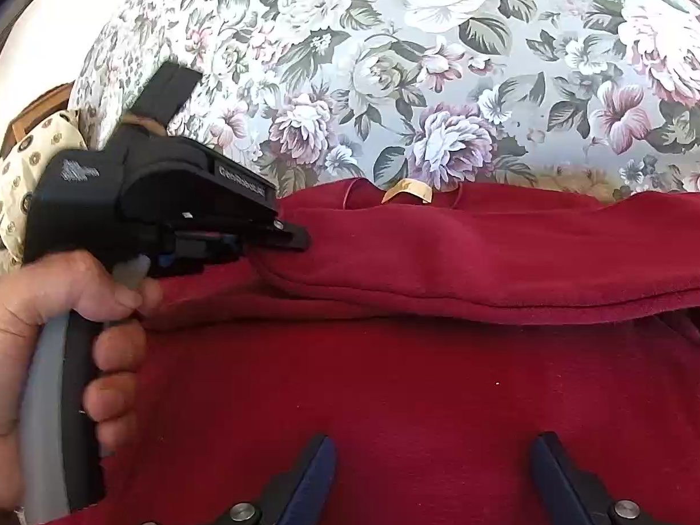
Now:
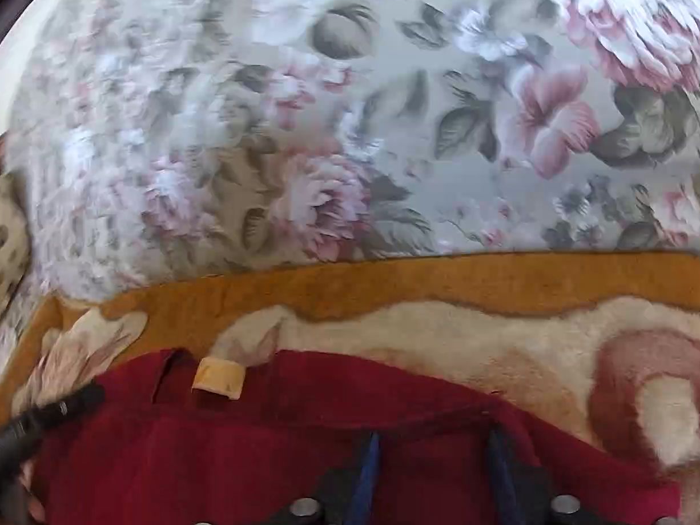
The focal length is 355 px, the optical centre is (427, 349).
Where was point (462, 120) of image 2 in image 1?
[566, 109]
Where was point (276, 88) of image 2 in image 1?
[428, 61]
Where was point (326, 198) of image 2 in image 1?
[462, 146]
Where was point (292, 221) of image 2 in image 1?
[427, 161]
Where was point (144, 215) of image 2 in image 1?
[264, 144]
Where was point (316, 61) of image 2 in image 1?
[462, 50]
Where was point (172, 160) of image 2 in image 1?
[312, 99]
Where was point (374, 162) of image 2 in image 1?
[504, 126]
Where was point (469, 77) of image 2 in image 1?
[571, 82]
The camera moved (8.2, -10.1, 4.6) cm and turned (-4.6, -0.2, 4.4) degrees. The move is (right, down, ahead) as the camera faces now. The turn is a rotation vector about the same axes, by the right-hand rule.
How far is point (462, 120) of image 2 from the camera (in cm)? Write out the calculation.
Same point in image 1: (566, 109)
Lens distortion: too large to triangulate
Depth: about 16.7 cm
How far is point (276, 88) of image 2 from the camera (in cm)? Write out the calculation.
Same point in image 1: (428, 61)
Lens distortion: too large to triangulate
Depth: about 17.1 cm
